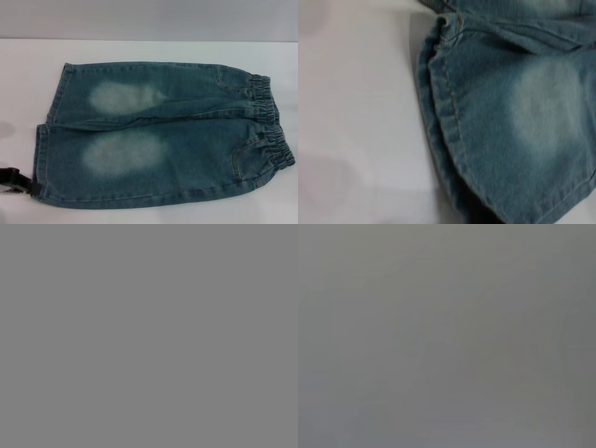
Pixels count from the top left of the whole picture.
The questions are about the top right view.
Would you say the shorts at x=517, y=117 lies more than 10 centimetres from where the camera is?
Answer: Yes.
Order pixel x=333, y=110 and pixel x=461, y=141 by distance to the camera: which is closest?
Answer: Pixel x=333, y=110.
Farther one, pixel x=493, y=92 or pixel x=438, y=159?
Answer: Pixel x=493, y=92.
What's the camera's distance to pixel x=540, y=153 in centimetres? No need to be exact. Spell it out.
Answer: Twenty-four centimetres.
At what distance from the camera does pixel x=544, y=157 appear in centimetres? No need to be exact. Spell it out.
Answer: Twenty-four centimetres.
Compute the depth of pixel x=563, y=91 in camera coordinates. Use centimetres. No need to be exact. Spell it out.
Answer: Twenty-nine centimetres.
